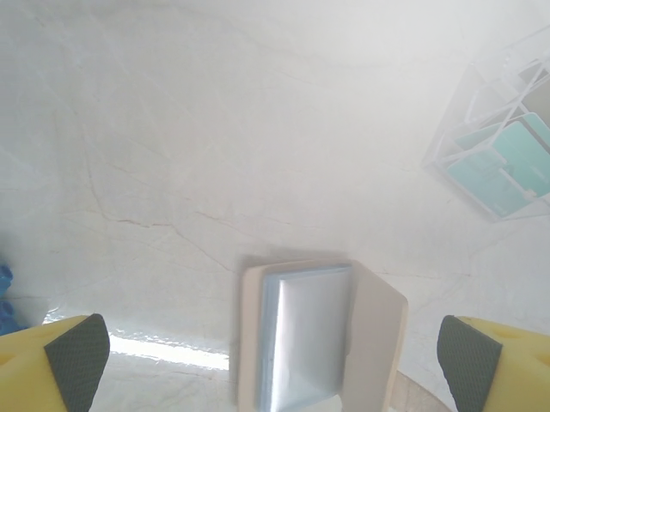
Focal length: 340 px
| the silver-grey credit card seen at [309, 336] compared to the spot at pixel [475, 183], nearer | The silver-grey credit card seen at [309, 336] |
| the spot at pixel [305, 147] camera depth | 219 millimeters |
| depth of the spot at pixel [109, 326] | 186 millimeters |
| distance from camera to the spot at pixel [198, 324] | 207 millimeters |
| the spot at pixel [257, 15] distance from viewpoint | 195 millimeters |
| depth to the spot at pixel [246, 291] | 216 millimeters |
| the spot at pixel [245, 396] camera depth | 226 millimeters |
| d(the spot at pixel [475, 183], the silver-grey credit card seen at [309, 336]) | 176 millimeters |
